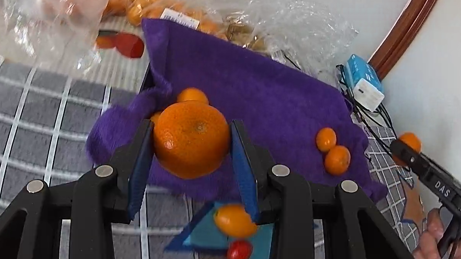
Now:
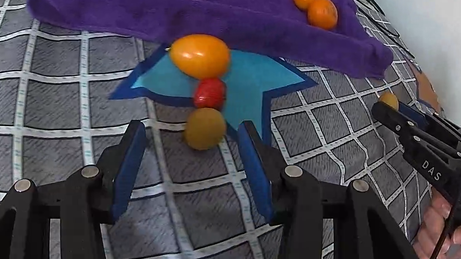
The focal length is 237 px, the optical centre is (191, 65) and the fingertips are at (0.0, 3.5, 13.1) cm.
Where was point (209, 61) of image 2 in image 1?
[240, 227]
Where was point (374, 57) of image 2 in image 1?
[371, 197]
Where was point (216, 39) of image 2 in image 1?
[247, 213]
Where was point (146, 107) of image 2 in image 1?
out of view
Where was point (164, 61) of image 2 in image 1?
[207, 218]
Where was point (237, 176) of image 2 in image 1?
out of view
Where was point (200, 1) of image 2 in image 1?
[239, 174]
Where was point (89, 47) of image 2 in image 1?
[147, 202]
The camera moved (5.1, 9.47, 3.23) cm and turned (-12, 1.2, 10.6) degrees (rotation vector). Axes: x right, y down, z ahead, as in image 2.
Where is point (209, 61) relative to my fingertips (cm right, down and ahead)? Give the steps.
Match in image 1: (240, 227)
Lens distortion: too large to triangulate
Estimated depth ≈ 15.4 cm
Right of the camera = (x - centre x) · depth / focal length = (209 - 191) · 15.4 / 237 = 1.2 cm
Down from the camera = (y - centre y) · depth / focal length = (61 - 65) · 15.4 / 237 = -0.3 cm
Offset = (right, down, depth) - fingertips = (1.2, -0.3, 15.4) - (0.0, 3.5, 13.1) = (1.2, -3.8, 2.3) cm
Would the fingertips close on that exact spot? no
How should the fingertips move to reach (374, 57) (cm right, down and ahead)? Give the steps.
Match in image 1: (371, 197)
Lens distortion: too large to triangulate
Estimated depth ≈ 21.5 cm
Right of the camera ≈ 21.2 cm
Down from the camera ≈ -1.0 cm
Offset = (right, down, depth) - fingertips = (21.2, -1.0, 21.5) - (0.0, 3.5, 13.1) = (21.2, -4.5, 8.4) cm
Would the fingertips close on that exact spot? no
